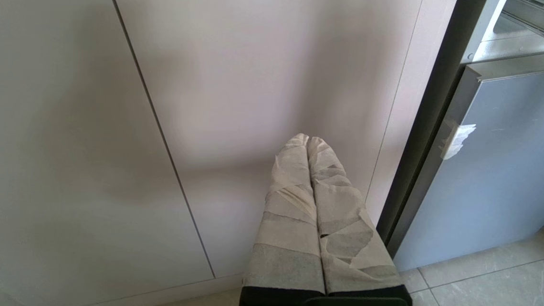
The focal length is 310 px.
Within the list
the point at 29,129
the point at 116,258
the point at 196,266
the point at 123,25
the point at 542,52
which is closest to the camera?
the point at 123,25

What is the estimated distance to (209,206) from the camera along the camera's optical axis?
71.4 centimetres

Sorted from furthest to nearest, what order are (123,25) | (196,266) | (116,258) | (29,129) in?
(196,266) > (116,258) > (29,129) > (123,25)

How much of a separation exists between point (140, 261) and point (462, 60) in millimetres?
862

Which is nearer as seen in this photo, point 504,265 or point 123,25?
point 123,25

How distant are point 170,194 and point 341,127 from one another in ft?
1.256

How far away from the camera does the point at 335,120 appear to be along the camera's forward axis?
622 millimetres

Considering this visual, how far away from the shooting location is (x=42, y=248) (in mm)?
679

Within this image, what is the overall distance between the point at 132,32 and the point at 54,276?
2.192 feet

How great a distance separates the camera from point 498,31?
1.830 feet

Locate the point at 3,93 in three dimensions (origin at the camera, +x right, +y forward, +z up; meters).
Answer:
(-0.373, 0.442, 0.082)

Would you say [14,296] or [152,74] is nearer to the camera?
[152,74]

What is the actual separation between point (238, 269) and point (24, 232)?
551 mm

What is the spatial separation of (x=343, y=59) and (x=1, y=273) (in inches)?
34.05

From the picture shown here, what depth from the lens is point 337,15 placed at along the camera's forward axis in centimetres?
47.6

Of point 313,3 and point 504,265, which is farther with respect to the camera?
point 504,265

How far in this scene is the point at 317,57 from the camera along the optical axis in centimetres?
51.7

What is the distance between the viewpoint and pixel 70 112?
483 mm

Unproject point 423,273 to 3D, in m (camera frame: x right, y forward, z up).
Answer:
(0.549, 1.098, -0.436)

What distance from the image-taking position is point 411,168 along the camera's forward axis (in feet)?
2.547

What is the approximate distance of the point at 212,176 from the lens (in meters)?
0.650

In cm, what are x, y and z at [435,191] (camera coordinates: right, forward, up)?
(39.9, 74.5, -9.3)

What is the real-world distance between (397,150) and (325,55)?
344 millimetres
